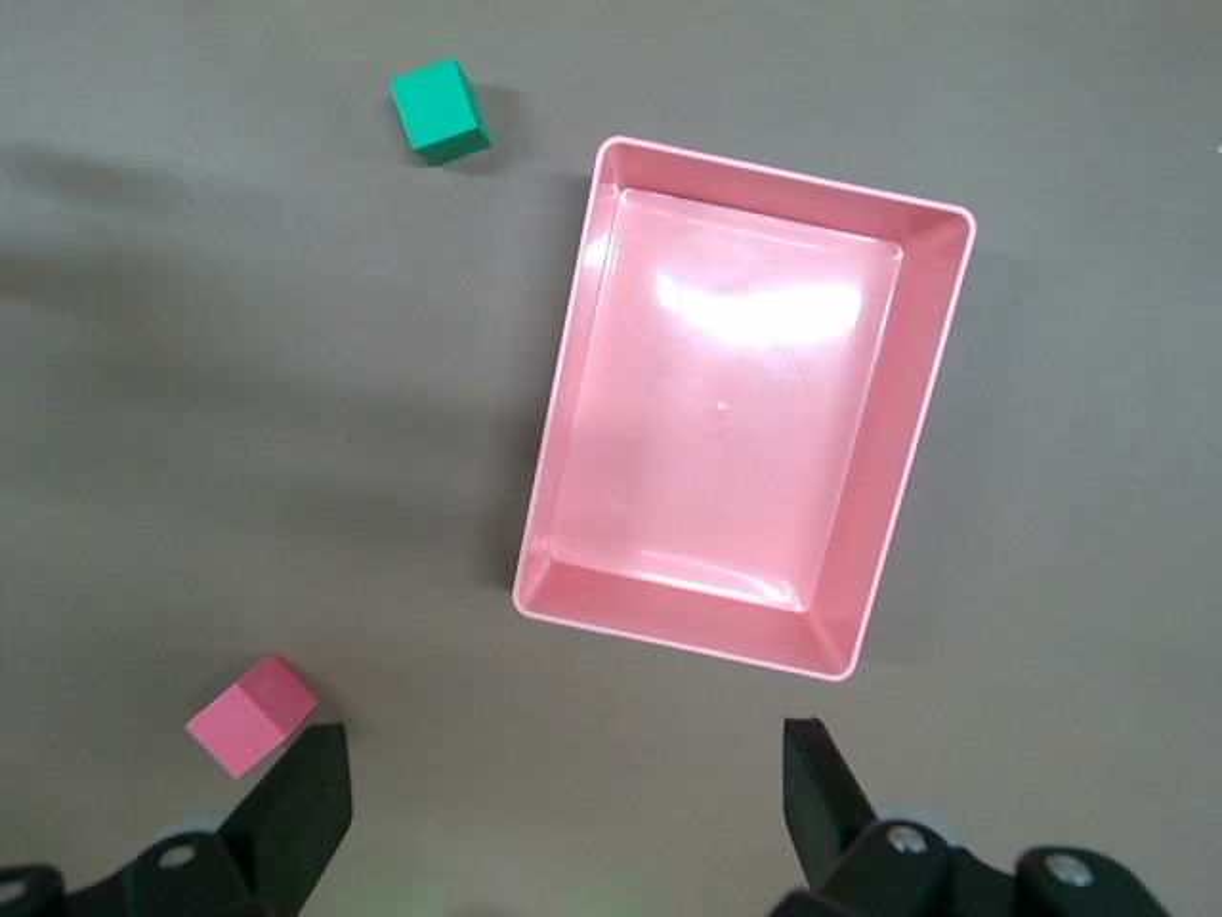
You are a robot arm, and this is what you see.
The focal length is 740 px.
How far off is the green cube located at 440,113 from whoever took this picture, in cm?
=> 50.9
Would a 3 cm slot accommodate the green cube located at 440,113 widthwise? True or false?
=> false
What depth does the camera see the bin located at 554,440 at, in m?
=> 0.523
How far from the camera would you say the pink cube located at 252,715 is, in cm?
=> 58.2
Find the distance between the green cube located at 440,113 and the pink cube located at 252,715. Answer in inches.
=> 18.8
